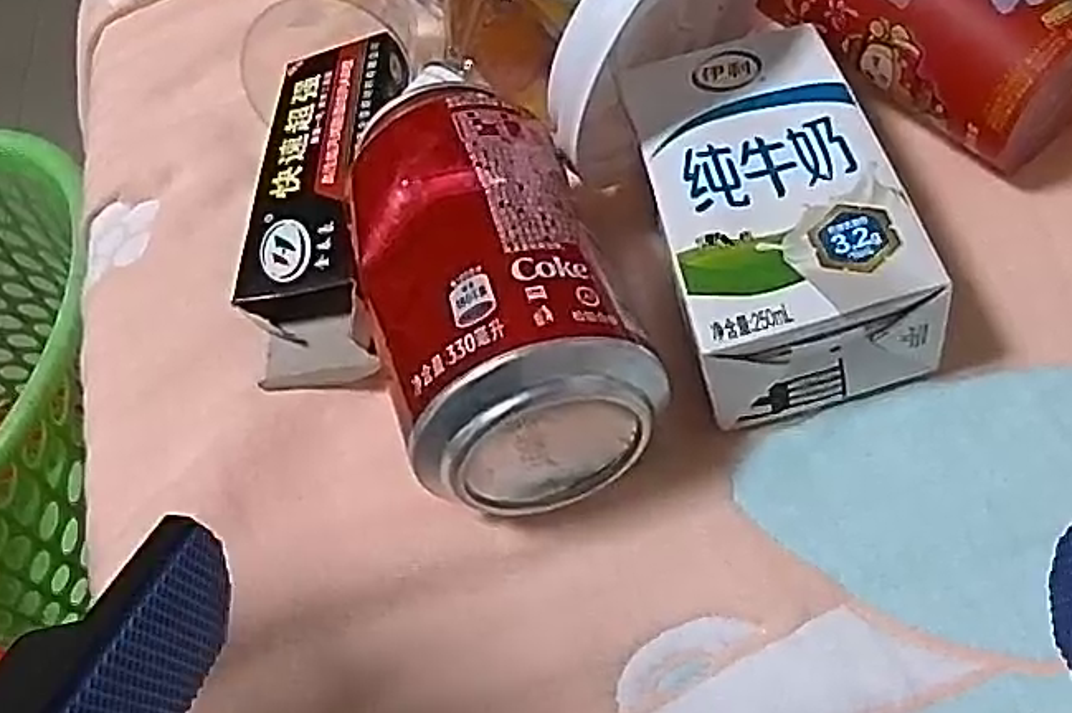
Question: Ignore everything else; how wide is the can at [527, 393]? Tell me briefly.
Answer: The span of the can at [527, 393] from edge to edge is 57 mm.

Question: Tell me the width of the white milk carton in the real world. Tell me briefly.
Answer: The span of the white milk carton from edge to edge is 62 mm.

